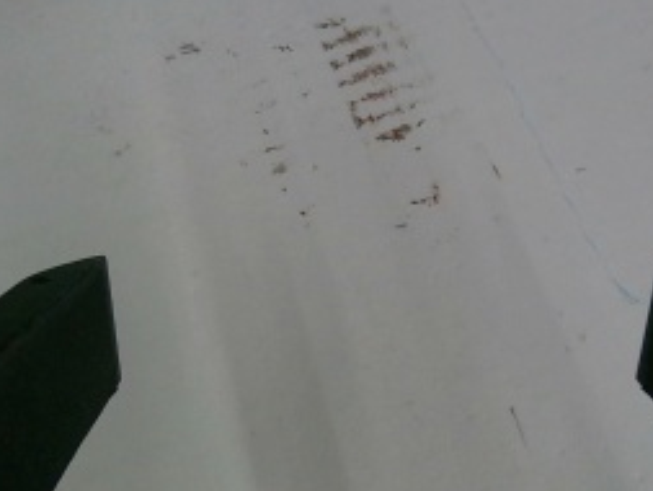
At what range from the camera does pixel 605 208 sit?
0.247m

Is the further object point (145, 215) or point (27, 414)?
point (145, 215)

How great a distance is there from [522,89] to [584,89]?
31 millimetres

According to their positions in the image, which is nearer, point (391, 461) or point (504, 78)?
point (391, 461)

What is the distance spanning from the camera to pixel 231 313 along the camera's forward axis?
220 mm

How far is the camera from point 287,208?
0.237 meters

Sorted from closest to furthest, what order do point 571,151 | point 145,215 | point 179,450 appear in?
point 179,450 → point 145,215 → point 571,151

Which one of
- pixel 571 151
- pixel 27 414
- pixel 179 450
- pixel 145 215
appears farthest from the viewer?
pixel 571 151

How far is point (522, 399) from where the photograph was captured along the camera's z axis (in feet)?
0.709

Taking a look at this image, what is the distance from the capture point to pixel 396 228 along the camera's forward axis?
237mm

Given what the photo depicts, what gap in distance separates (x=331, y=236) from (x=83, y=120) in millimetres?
120

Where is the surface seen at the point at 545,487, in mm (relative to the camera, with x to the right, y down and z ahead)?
(81, 89, 205)

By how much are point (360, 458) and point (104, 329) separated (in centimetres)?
14.1

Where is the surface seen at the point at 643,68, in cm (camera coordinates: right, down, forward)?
(15.6, -8.7, 27.5)

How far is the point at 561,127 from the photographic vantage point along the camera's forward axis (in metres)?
0.259

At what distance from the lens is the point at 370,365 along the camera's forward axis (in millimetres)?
217

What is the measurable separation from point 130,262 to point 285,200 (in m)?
0.068

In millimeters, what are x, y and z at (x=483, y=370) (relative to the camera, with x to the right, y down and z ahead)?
(61, 49, 219)

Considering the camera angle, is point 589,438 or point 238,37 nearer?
point 589,438

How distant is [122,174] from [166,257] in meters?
0.042

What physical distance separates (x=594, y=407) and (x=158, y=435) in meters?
0.166

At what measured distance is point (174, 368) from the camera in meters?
0.212

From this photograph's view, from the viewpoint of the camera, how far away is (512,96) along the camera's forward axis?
0.263 meters
